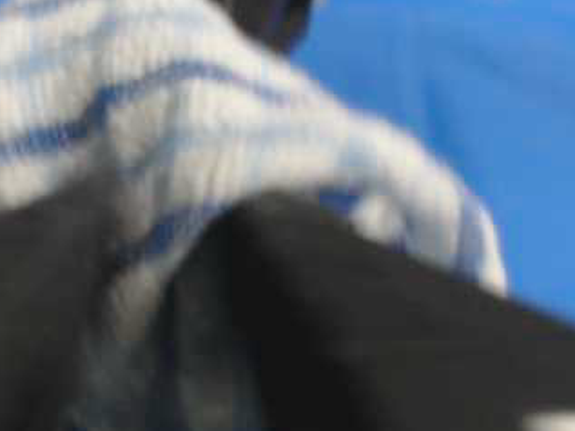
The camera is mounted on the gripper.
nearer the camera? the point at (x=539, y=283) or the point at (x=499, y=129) The point at (x=539, y=283)
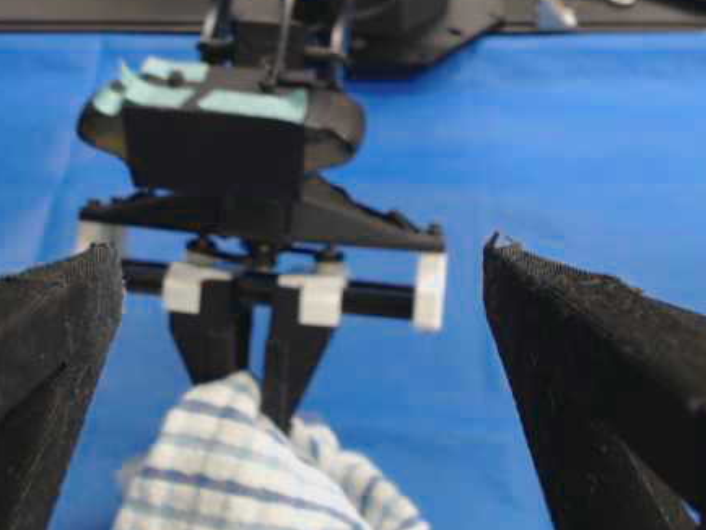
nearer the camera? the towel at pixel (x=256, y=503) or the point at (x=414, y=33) The towel at pixel (x=256, y=503)
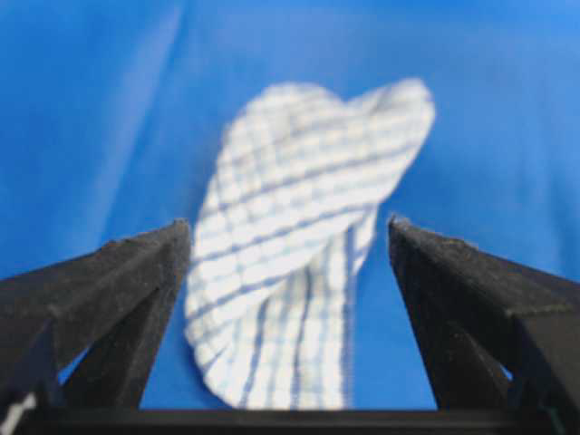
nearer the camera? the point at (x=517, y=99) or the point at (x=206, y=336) The point at (x=206, y=336)
